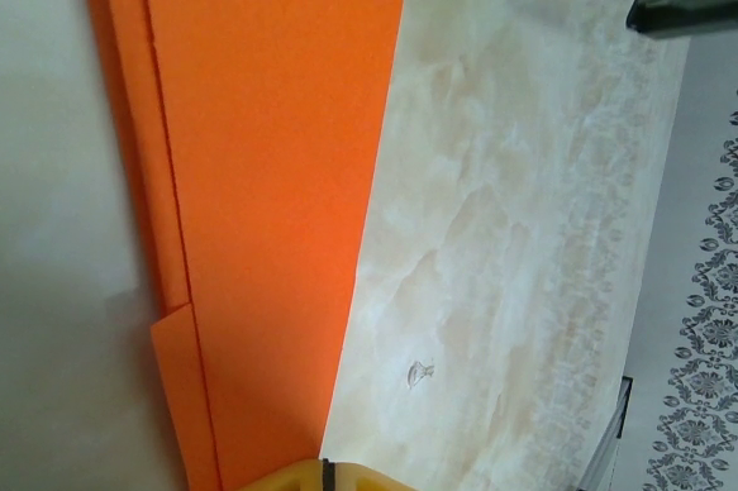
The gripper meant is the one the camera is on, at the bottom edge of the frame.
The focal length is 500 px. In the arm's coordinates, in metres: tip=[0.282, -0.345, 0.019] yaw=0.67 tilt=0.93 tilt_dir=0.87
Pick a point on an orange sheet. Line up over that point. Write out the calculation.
Orange sheet: at (261, 106)
Where the gripper would land: (306, 479)
Gap right in the image ≈ -0.014 m
Gap up in the image ≈ 0.066 m
Image right, in the arm's axes = (cos(yaw), sin(yaw)) = (cos(0.67), sin(0.67)) = (0.784, 0.621)
Image up, in the arm's axes = (-sin(yaw), cos(yaw)) = (-0.621, 0.784)
Move = gap right × image right + gap up × image up = -0.014 × (0.784, 0.621) + 0.066 × (-0.621, 0.784) = (-0.052, 0.043) m
Goal = tip + move = (0.282, -0.345) + (-0.052, 0.043) = (0.230, -0.302) m
Distance to move = √((-0.052)² + 0.043²) = 0.067 m
Lined up already (within 0.02 m)? 0.067 ≥ 0.02, so no
